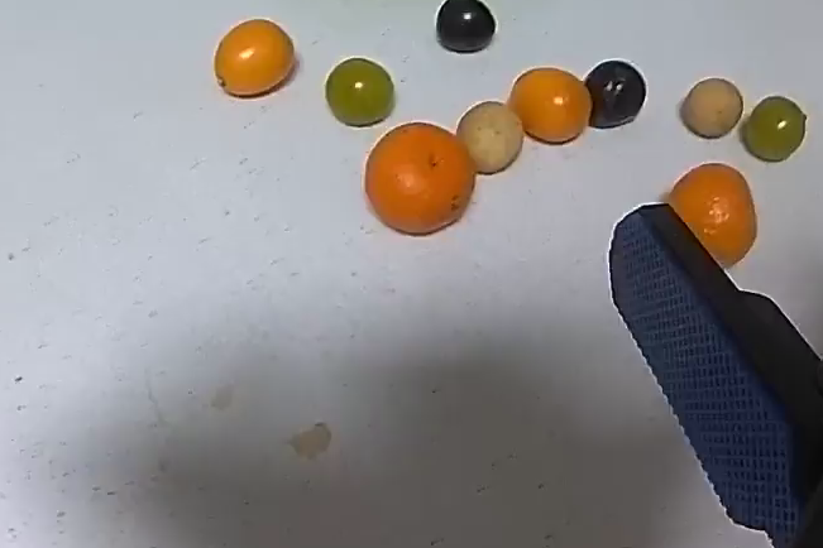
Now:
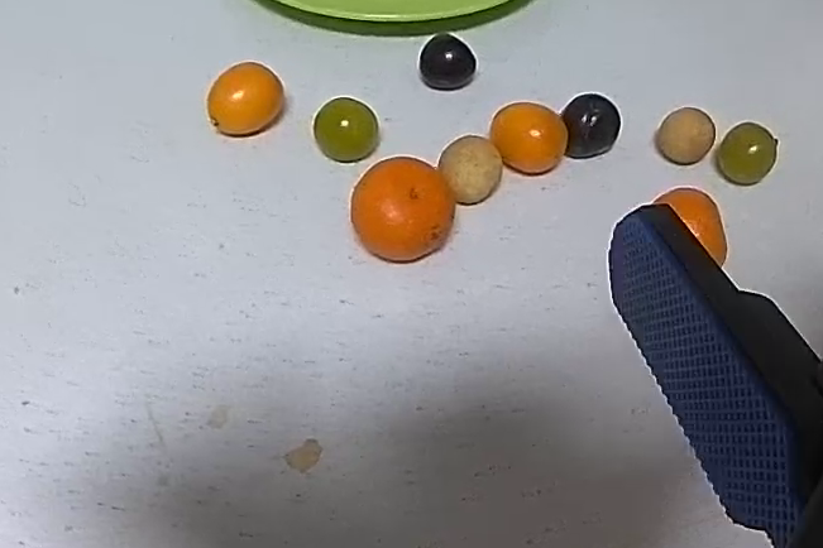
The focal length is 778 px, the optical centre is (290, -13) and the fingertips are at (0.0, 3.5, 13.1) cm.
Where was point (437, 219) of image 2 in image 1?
[456, 189]
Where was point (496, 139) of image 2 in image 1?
[517, 105]
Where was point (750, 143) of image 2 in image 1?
[778, 118]
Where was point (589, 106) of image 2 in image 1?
[614, 74]
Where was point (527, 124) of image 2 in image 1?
[550, 91]
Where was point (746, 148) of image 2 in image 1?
[774, 123]
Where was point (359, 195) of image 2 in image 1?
[374, 161]
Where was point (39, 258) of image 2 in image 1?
[36, 223]
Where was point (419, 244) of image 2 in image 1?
[436, 215]
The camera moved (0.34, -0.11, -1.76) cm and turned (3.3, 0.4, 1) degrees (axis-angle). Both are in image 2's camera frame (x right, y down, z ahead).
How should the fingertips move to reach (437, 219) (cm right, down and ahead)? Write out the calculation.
In image 1: (456, 189)
Lens distortion: small
Corrected for the turn = (456, 189) rotated by (-3.3, -0.4, -1) degrees = (457, 234)
Parallax in x = 457 - 437 = 20 px
Pixels from centre = 457 - 290 = 167 px
Depth = (focal length · move right - pixels from centre · move ahead) / parallax = (778 · 0.34 - 167 · (-1.76)) / 20 = (264.52 - (-293.92)) / 20 = 558.44 / 20 = 27.9 cm
Right of the camera ≈ 5.5 cm
Down from the camera ≈ 8.7 cm
Offset = (right, down, depth) - fingertips = (5.5, 8.7, 27.9) - (0.0, 3.5, 13.1) = (5.5, 5.2, 14.8) cm
Between the fingers? no
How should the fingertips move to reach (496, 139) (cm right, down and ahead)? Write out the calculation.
In image 1: (517, 105)
Lens distortion: small
Corrected for the turn = (517, 105) rotated by (-3.3, -0.4, -1) degrees = (516, 147)
Parallax in x = 516 - 496 = 20 px
Pixels from centre = 516 - 290 = 226 px
Depth = (focal length · move right - pixels from centre · move ahead) / parallax = (778 · 0.34 - 226 · (-1.76)) / 20 = (264.52 - (-397.76)) / 20 = 662.28 / 20 = 33.1 cm
Right of the camera ≈ 9.1 cm
Down from the camera ≈ 6.8 cm
Offset = (right, down, depth) - fingertips = (9.1, 6.8, 33.1) - (0.0, 3.5, 13.1) = (9.1, 3.3, 20.0) cm
Between the fingers? no
